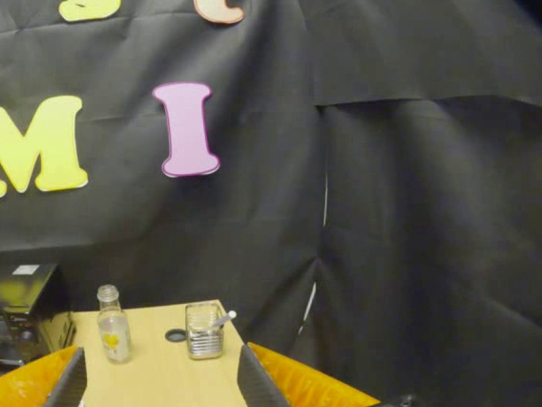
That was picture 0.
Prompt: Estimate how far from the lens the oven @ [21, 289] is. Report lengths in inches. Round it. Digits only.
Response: 16

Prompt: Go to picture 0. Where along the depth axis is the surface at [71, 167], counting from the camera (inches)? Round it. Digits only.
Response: 27

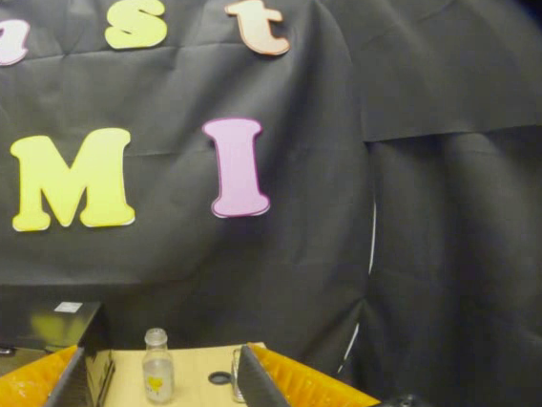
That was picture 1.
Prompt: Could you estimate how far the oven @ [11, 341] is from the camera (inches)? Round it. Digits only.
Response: 12

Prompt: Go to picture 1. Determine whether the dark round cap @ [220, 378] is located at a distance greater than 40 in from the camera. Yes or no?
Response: No.

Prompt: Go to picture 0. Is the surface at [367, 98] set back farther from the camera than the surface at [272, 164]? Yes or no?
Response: No.

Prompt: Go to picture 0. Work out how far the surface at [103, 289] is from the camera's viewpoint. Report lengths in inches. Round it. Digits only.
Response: 19

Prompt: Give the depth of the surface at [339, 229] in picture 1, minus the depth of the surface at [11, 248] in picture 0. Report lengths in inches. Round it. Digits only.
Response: 13

